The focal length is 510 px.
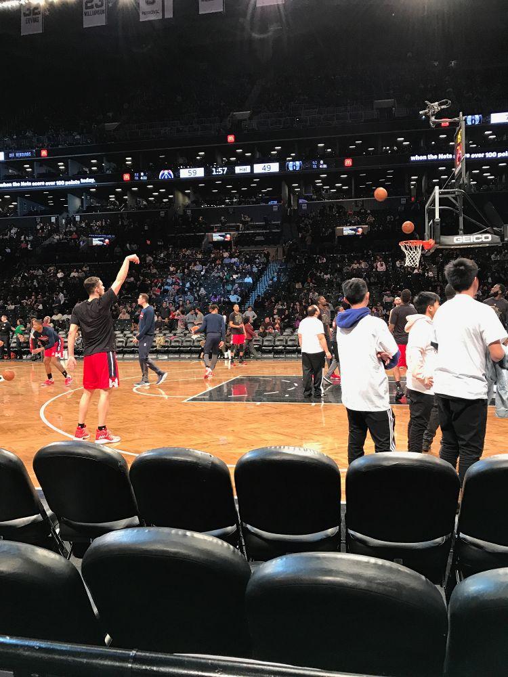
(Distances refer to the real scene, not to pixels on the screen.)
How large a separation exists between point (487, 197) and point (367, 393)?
93.9 ft

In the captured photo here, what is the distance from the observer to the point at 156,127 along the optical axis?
31.7 metres

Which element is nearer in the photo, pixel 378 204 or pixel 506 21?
pixel 506 21

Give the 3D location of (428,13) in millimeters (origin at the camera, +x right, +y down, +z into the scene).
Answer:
(9046, -16880, 26547)

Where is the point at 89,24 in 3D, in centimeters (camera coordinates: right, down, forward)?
(-612, -1164, 1898)

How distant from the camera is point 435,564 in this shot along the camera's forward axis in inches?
80.0

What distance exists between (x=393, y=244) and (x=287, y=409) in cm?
2000

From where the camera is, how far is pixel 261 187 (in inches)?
1377

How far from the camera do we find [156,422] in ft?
23.1

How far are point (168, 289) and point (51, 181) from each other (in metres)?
15.3

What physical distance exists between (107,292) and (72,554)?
12.6 feet

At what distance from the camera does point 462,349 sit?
3391 millimetres

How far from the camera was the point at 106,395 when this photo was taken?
6.07 meters

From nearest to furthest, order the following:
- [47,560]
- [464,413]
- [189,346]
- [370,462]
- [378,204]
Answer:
[47,560], [370,462], [464,413], [189,346], [378,204]

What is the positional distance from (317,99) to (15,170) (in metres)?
21.7

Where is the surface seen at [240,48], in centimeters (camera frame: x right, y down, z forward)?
(-82, -1799, 3172)

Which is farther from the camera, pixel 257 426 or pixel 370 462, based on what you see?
pixel 257 426

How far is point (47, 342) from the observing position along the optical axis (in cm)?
1130

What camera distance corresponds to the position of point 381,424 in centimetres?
371

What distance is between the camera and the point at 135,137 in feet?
104

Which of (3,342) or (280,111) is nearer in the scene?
(3,342)

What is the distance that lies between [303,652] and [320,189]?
35.2 m

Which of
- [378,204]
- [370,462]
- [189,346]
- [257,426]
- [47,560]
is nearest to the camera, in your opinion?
[47,560]
